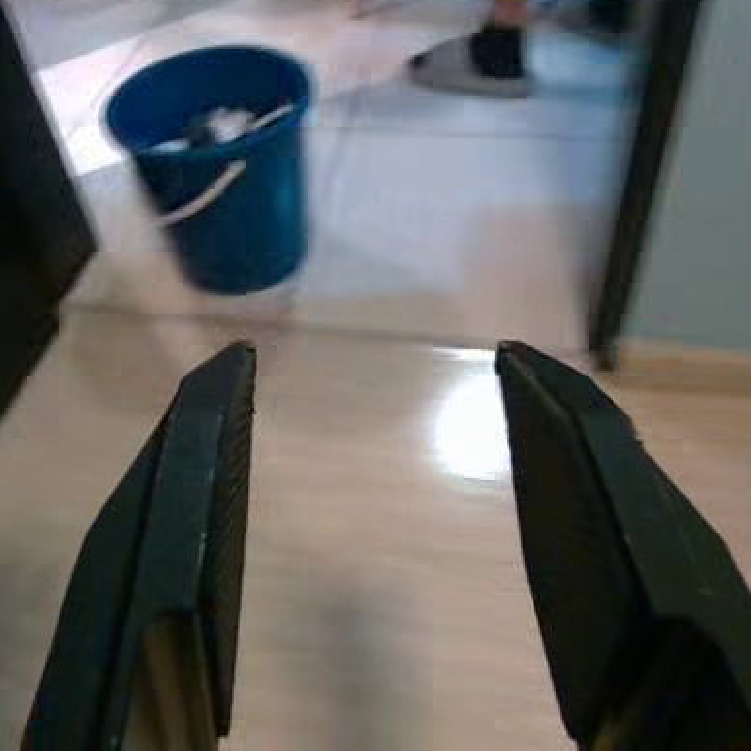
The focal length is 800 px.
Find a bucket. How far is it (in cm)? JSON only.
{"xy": [215, 164], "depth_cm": 99.0}
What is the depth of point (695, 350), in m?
0.943
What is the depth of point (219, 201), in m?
1.052
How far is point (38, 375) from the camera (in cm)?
113.0
